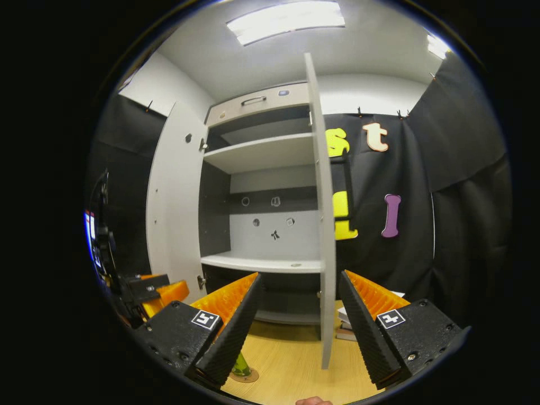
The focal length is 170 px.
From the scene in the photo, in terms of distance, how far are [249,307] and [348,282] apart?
82mm

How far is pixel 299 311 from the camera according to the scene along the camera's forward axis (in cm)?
46.6

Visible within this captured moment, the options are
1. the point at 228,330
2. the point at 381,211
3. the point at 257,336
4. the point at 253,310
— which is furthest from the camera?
the point at 381,211

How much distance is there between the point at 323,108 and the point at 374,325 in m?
1.359

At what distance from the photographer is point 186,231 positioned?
54.5 centimetres

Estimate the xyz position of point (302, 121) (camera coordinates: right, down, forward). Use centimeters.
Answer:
(11.5, -37.7, 60.9)

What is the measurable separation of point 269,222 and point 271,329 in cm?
54.3

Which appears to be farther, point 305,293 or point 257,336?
point 305,293

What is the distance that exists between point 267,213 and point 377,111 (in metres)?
1.200

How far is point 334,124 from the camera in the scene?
973 millimetres

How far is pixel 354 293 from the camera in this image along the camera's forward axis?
3.72 inches

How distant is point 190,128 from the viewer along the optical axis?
545 millimetres

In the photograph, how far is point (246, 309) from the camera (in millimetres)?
95

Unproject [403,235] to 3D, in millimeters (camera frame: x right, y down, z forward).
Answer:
(802, 215, 780)

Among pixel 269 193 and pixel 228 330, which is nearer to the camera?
pixel 228 330

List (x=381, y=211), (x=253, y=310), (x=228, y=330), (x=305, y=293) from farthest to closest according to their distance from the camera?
(x=381, y=211) → (x=305, y=293) → (x=253, y=310) → (x=228, y=330)

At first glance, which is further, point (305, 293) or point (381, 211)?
point (381, 211)

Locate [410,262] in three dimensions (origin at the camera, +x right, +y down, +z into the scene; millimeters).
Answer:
(883, 422, 726)

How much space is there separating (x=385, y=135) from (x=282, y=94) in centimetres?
81.0

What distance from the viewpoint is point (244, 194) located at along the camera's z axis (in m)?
0.864

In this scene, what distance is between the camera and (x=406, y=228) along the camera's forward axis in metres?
0.776

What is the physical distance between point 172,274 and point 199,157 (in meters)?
0.505

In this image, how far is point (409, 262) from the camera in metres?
0.729
